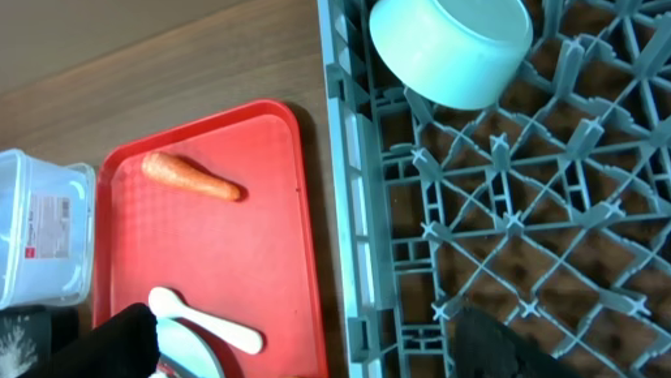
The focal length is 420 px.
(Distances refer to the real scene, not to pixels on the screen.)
the spot at x=335, y=304 to the spot at x=103, y=300 dist	302 mm
the spot at x=335, y=304 distance from lens	400 mm
Euclidean the spot at x=222, y=115–the spot at x=658, y=215	397 mm
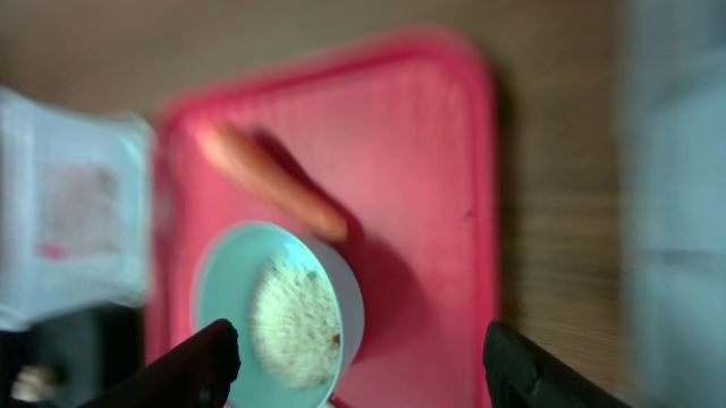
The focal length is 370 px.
the spot at x=324, y=349 to the spot at x=157, y=112 dist	283 mm
the spot at x=324, y=349 distance from lens	233 mm
Euclidean the spot at x=630, y=323–the spot at x=379, y=278	129 mm
